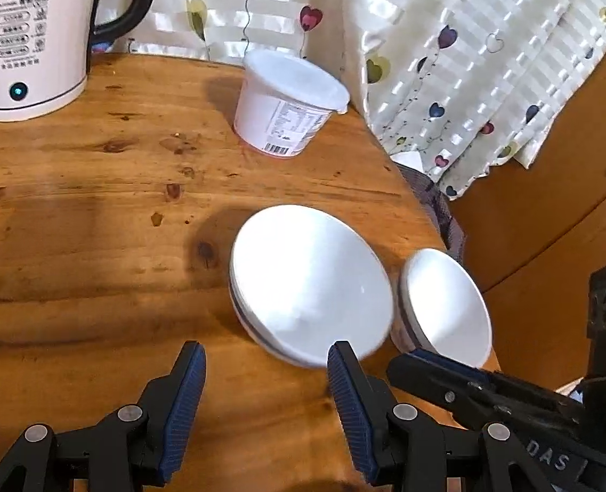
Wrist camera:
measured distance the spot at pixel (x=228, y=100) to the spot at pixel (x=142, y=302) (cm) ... 30
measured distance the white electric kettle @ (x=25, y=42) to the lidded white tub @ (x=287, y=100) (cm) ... 26
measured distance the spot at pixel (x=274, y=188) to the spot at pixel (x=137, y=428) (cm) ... 28
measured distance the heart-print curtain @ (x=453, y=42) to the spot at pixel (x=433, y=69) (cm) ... 9
